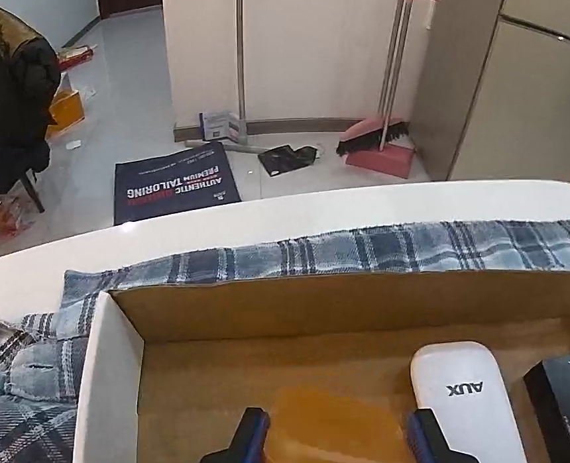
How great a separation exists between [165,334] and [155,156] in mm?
1519

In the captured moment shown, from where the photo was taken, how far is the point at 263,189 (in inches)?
55.04

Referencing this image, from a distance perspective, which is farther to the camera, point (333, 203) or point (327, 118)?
point (327, 118)

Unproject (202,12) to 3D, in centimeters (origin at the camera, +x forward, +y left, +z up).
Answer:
(125.3, 30.2, 77.1)

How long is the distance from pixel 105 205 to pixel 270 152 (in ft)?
2.083

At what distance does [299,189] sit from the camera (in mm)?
1400

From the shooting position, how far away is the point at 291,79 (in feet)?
4.824

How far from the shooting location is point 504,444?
0.397ft

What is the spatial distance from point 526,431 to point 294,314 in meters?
0.112

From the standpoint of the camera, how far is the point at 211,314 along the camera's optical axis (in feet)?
0.497

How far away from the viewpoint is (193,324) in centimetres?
15.5

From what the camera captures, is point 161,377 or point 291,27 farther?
point 291,27

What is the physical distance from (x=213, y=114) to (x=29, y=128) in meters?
0.710

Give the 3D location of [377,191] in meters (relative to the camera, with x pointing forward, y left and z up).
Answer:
(0.257, -0.058, 0.026)

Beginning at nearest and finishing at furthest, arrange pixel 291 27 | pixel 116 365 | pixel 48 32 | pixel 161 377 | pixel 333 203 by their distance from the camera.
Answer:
1. pixel 116 365
2. pixel 161 377
3. pixel 333 203
4. pixel 291 27
5. pixel 48 32

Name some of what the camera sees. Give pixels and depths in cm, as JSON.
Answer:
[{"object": "white AUX remote", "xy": [462, 397], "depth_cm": 13.5}, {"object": "open cardboard box", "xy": [111, 397], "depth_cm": 12.3}, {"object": "translucent orange soap box", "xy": [339, 456], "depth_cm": 8.7}]

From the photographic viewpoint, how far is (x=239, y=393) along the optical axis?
0.148m

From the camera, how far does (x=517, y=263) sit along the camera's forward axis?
20.9 centimetres
